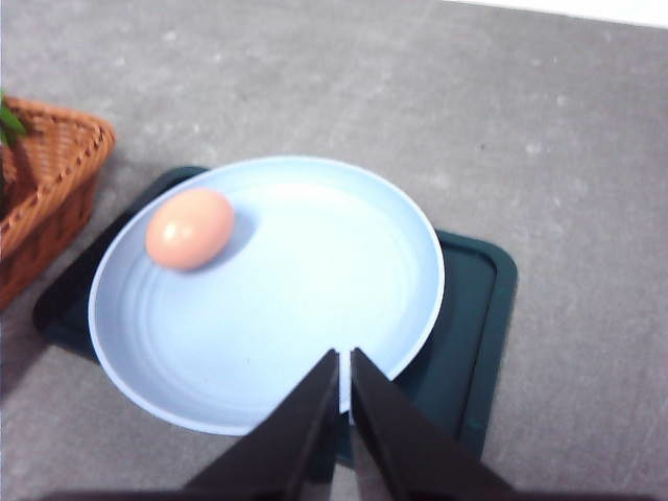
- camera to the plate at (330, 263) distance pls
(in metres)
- approx. 0.300 m
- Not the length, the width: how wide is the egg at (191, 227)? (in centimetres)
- approx. 5.7 cm
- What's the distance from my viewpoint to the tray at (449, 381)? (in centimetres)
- approx. 25.1 cm
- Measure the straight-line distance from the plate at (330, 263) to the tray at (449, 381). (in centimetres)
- approx. 10.2 cm
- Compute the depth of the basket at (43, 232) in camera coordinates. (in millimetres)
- approx. 287 mm
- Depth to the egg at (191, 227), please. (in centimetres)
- approx. 28.0 cm
